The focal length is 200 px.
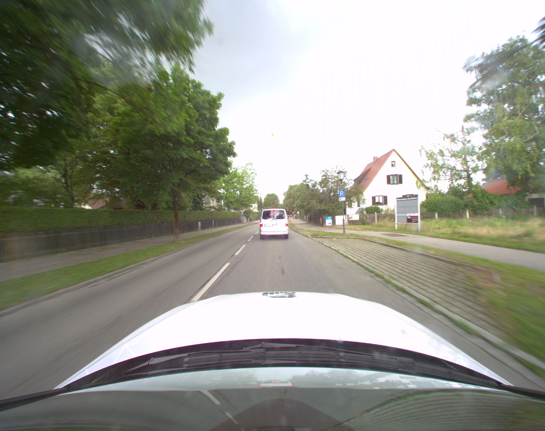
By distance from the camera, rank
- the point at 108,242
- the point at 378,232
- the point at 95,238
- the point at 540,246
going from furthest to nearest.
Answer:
1. the point at 378,232
2. the point at 108,242
3. the point at 95,238
4. the point at 540,246

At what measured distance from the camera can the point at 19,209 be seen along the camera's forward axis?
377 inches

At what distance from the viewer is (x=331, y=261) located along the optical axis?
6.78 metres

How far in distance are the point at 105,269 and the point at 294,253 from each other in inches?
250

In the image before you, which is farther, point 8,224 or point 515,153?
point 515,153

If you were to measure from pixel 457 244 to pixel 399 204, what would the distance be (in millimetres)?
6489

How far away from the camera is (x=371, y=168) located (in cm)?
3138

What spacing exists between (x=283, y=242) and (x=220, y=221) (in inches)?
782

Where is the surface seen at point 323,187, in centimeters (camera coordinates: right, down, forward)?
(481, -275, 2099)

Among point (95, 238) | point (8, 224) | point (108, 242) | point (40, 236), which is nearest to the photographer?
point (8, 224)

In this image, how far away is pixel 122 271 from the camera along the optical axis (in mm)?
6427

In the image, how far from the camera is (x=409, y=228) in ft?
49.3

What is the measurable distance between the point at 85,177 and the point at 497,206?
3539 cm

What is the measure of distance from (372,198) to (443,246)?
2081cm

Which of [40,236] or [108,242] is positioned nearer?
[40,236]

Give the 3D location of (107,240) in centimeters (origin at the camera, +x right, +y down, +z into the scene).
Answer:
(-948, 144, 1148)

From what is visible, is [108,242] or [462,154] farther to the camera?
[462,154]

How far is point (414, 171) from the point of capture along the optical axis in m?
26.5

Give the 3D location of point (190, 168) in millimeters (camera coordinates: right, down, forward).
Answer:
(-4540, -2390, 10735)

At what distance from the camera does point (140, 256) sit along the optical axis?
28.6 feet

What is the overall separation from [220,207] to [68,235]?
101 ft

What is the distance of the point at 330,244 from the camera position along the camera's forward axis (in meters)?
10.6

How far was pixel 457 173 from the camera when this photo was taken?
2049 cm
